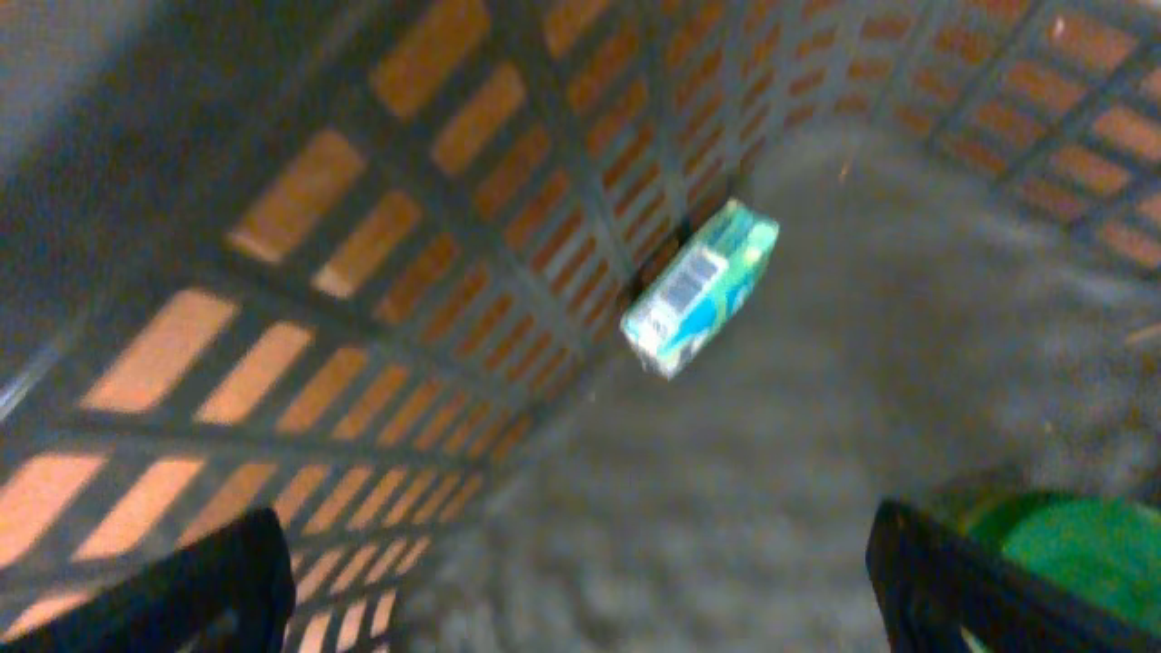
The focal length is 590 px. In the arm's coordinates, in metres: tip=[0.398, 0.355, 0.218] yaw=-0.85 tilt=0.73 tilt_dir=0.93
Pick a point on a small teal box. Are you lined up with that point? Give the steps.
Small teal box: pixel (702, 287)
Going straight down, the gripper lands at: (654, 499)
Error right in the picture ≈ 0.025 m
Error up in the picture ≈ 0.086 m
Picture right, in the arm's axes = (cos(yaw), sin(yaw)) = (cos(-0.85), sin(-0.85)) = (0.660, -0.751)
Picture up, in the arm's axes = (-sin(yaw), cos(yaw)) = (0.751, 0.660)
Move = error right × picture right + error up × picture up = 0.025 × (0.660, -0.751) + 0.086 × (0.751, 0.660) = (0.081, 0.038) m
New position = tip + move = (0.398, 0.355) + (0.081, 0.038) = (0.479, 0.393) m
Distance to move = √(0.081² + 0.038²) = 0.089 m
Lined up (within 0.02 m)? 0.089 ≥ 0.02, so no
